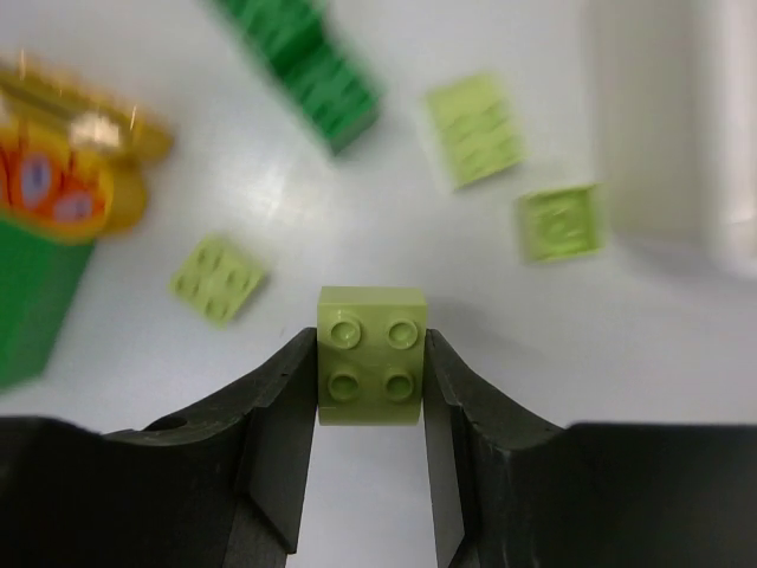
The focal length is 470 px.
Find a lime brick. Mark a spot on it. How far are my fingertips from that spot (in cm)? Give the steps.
Where the fingertips would meet: pixel (370, 340), depth ≈ 14.9 cm
Lime brick: pixel (481, 142), depth ≈ 19.9 cm
Ahead = object depth - fingertip depth = 19.9 - 14.9 = 5.0 cm
Right of the fingertips ≈ 4.6 cm
Down from the fingertips ≈ -7.8 cm
Distance = sqrt(ahead^2 + right^2 + down^2) = sqrt(5.0^2 + 4.6^2 + (-7.8)^2) = 10.3 cm
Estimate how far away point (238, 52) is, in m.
0.207
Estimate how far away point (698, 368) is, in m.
0.236
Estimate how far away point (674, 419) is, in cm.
23.8
